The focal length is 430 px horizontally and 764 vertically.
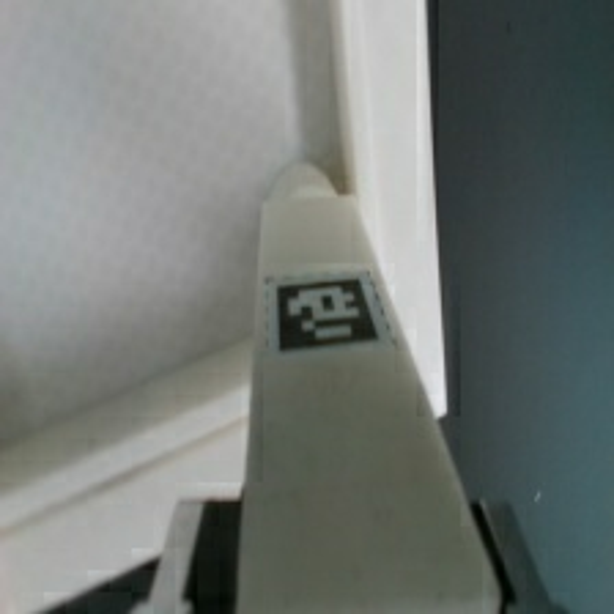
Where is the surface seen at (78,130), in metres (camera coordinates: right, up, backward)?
(-0.085, 0.035, -0.158)

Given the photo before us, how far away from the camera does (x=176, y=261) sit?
17.2 cm

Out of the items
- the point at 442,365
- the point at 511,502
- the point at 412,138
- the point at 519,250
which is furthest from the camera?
the point at 511,502

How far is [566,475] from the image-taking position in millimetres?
222

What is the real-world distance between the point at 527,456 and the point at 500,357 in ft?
0.122

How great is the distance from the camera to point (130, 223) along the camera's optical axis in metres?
0.167

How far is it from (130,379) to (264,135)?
0.259ft

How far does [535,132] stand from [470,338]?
56mm

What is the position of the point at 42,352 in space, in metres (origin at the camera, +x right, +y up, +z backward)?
(-0.107, -0.011, -0.172)

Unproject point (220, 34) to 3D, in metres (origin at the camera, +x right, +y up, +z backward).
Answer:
(-0.033, 0.055, -0.158)

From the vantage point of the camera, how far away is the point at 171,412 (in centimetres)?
15.9

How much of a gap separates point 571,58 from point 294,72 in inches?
4.50

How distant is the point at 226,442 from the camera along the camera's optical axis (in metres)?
0.161

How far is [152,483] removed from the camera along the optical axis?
0.525ft

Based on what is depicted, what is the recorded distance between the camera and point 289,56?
16.2 cm

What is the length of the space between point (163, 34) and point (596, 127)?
0.178m

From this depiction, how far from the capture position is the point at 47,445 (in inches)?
6.43

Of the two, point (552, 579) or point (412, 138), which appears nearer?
point (412, 138)

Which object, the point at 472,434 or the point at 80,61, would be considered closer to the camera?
the point at 80,61

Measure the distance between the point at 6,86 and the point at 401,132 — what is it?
13.8 cm

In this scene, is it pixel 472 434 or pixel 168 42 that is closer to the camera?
pixel 168 42

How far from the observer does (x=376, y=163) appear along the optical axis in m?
0.149

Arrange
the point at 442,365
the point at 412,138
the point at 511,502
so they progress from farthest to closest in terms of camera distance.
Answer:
1. the point at 511,502
2. the point at 442,365
3. the point at 412,138
